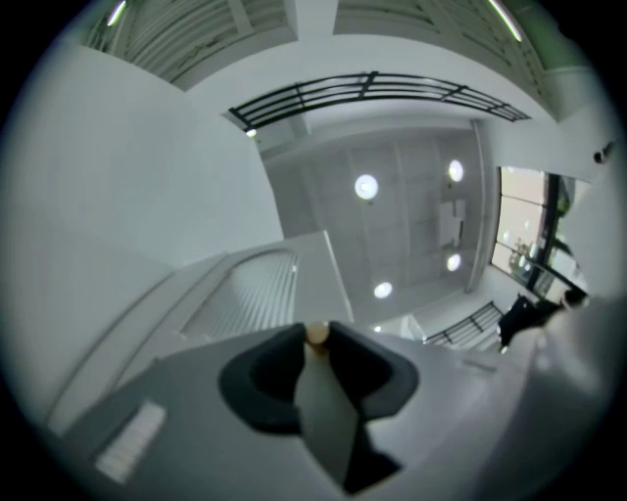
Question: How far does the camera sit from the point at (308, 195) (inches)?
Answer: Somewhere near 153 in.

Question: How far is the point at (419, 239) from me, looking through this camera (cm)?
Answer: Depth: 422 cm.

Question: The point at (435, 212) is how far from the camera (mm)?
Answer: Depth: 3840 mm.

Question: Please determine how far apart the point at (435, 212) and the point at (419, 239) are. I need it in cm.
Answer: 100 cm or so.

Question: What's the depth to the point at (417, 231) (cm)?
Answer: Maybe 412 cm.

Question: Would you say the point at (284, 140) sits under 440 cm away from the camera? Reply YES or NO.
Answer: YES

